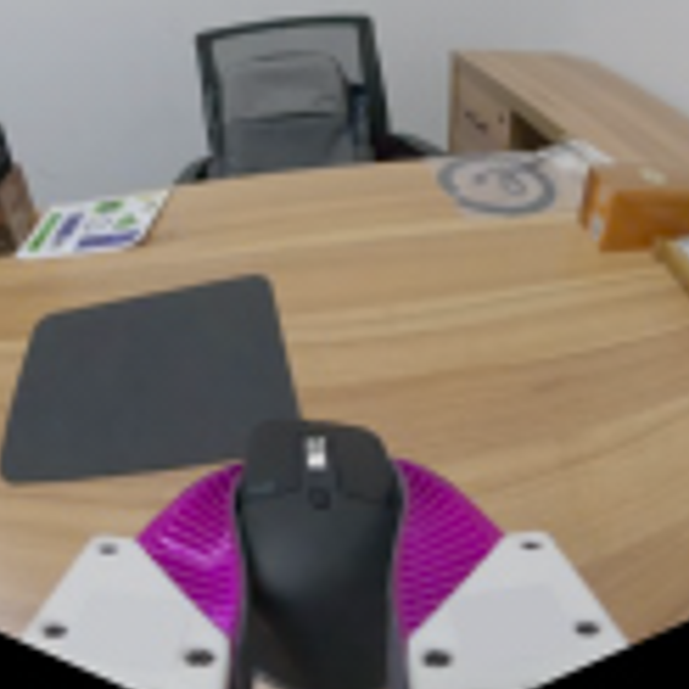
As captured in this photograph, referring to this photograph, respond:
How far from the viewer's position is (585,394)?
1.177 feet

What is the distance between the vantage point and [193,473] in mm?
329

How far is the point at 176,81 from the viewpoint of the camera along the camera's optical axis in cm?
146.9

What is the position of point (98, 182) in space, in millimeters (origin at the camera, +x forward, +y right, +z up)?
(1677, -971, 615)

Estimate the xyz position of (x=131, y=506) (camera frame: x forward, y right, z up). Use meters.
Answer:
(0.307, -0.146, -0.117)

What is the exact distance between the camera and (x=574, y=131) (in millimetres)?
740

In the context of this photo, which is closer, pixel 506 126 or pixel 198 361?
pixel 198 361

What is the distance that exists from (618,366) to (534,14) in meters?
1.68

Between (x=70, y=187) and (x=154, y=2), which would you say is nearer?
(x=154, y=2)

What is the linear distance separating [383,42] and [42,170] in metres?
1.41

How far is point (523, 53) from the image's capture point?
4.015 ft

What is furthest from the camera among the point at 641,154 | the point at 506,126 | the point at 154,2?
the point at 154,2

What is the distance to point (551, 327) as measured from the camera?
0.41 meters

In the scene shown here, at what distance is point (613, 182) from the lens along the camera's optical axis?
17.77 inches

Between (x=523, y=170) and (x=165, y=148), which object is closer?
(x=523, y=170)

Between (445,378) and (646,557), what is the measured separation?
0.21 meters

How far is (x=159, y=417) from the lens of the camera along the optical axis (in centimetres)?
36.1

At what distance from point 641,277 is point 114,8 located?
1721 millimetres

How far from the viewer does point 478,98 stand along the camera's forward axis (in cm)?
111.4

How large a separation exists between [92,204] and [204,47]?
0.57m

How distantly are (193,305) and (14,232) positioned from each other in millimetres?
320

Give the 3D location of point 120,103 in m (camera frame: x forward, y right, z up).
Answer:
(1.485, -0.816, 0.852)

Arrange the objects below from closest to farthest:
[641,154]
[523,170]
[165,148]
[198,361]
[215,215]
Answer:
[198,361] → [215,215] → [523,170] → [641,154] → [165,148]
